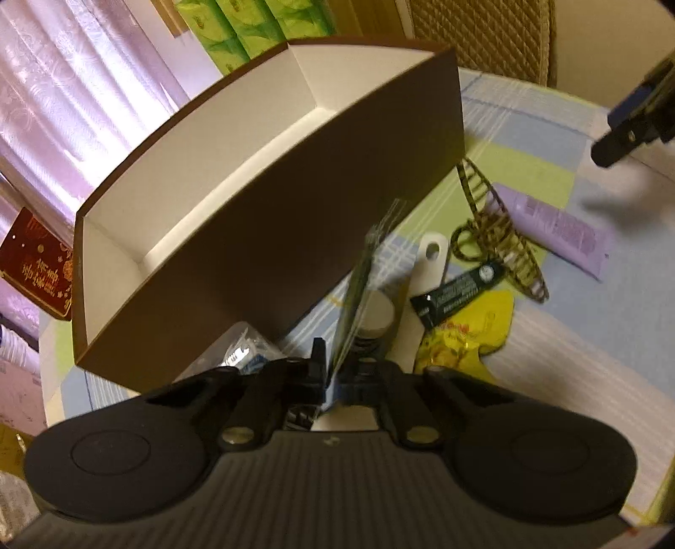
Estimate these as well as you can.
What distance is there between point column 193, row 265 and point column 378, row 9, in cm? Roughly 98.1 centimeters.
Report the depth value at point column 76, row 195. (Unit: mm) Roughly 1025 millimeters.
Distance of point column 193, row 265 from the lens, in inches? Roughly 6.2 inches.
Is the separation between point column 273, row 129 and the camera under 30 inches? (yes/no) Yes.
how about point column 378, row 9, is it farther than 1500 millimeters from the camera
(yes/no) No.
